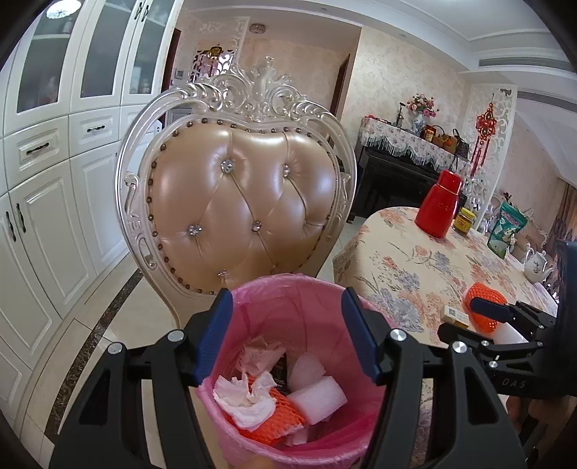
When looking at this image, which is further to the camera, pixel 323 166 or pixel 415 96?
pixel 415 96

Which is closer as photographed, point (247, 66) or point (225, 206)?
point (225, 206)

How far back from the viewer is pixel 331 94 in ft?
10.51

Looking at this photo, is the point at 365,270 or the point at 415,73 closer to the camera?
the point at 365,270

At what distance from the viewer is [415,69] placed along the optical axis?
186.9 centimetres

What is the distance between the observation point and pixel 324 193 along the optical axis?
1.658ft

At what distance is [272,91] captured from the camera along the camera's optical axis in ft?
1.28

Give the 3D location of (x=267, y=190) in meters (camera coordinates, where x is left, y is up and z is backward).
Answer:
(0.038, 0.090, -0.417)

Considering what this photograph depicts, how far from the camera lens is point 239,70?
343 mm

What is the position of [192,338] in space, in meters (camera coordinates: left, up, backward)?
(0.040, -0.042, -0.080)

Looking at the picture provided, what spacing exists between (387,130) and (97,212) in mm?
2664

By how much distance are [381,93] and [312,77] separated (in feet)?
5.06

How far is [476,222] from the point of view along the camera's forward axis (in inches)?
78.21

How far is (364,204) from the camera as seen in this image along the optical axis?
2.44m

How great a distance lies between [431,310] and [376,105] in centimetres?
268.0

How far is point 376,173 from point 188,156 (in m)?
2.25

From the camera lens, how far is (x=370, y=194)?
236.7cm

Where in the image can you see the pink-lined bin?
(252, 444)
